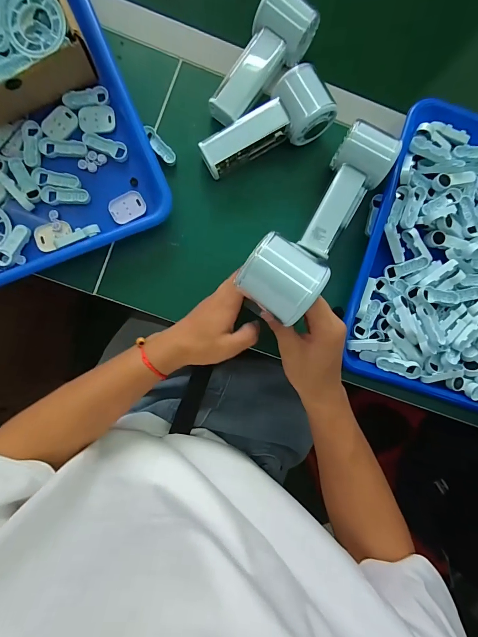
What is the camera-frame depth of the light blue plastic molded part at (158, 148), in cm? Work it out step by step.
Edge pixels: (143, 128), (175, 164)
Real span across the view ~ 5.6 cm
Span in the image = sqrt((175 - 143)**2 + (164 - 128)**2) = 48 px
Focal length ~ 320 px
Depth = focal length * real span / span in the image = 320 * 5.6 / 48 = 37.3 cm
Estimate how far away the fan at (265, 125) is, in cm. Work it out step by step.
Edge pixels: (207, 169), (327, 89)
Real span across the view ~ 16.1 cm
Span in the image = sqrt((327 - 207)**2 + (169 - 89)**2) = 144 px
Depth = focal length * real span / span in the image = 320 * 16.1 / 144 = 35.8 cm
